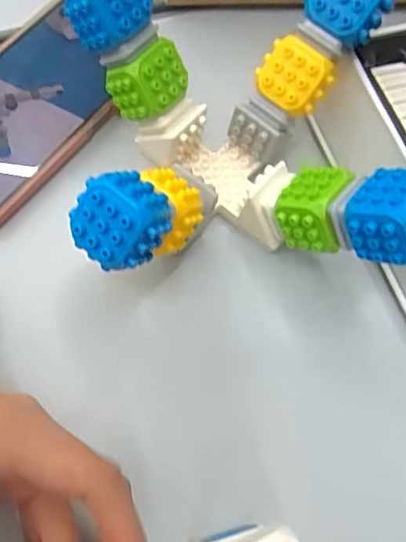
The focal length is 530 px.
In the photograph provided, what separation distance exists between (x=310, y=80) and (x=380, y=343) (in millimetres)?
146

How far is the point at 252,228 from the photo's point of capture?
307mm

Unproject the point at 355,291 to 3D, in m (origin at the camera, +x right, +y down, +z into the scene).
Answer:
(0.083, 0.013, 0.319)

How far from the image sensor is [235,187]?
32.6 cm

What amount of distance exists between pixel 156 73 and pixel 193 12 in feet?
0.429

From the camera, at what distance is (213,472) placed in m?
0.264

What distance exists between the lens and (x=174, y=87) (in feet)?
0.956

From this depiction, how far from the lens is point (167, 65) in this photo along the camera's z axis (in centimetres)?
28.6

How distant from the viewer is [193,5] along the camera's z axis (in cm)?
38.6

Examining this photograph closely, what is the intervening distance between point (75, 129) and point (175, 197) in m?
0.102

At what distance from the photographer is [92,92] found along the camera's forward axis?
0.324 meters

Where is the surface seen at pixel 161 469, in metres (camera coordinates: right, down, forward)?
(-0.021, 0.100, 0.257)

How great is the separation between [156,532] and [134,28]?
0.244 m

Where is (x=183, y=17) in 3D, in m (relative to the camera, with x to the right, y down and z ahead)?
(-0.017, -0.172, 0.388)

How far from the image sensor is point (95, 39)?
27.4 centimetres

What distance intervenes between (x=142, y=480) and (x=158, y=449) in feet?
0.058

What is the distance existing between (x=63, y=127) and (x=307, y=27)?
0.460 ft

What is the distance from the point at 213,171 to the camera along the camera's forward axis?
0.328m
